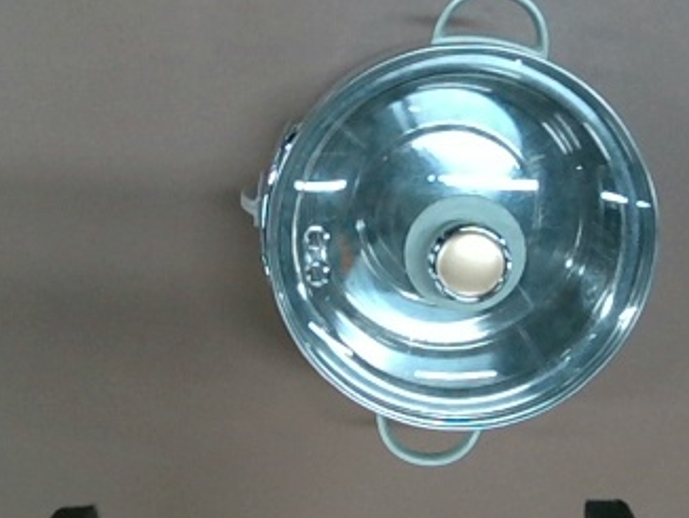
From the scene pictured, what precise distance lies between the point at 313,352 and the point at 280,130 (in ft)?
0.61

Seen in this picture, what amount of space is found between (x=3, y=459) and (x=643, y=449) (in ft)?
1.73

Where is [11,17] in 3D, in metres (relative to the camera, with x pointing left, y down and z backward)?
(0.248, -0.181, -0.618)

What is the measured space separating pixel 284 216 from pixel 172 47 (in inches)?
7.05

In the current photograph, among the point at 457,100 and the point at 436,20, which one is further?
the point at 436,20

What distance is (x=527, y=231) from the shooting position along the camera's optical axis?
1.831 ft

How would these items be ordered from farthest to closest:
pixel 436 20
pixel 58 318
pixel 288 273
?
pixel 58 318 → pixel 436 20 → pixel 288 273

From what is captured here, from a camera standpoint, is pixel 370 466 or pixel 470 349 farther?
pixel 370 466

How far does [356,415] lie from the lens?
0.67 meters

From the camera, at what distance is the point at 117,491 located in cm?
69.6

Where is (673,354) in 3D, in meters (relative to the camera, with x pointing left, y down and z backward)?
(-0.265, 0.077, -0.646)

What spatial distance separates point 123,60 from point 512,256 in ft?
1.11

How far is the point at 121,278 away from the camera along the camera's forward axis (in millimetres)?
658

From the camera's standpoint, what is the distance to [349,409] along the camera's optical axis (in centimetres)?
67.0

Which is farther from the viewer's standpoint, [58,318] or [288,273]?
[58,318]

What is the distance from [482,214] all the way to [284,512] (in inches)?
13.69

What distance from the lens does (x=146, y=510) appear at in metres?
0.70

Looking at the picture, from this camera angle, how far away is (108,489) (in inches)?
27.42

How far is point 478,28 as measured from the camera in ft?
1.97

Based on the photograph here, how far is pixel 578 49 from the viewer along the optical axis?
601 mm

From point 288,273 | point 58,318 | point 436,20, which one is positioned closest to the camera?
point 288,273

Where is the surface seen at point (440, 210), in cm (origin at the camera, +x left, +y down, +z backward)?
(-5.7, -2.9, -48.3)

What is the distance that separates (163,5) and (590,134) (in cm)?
32.8
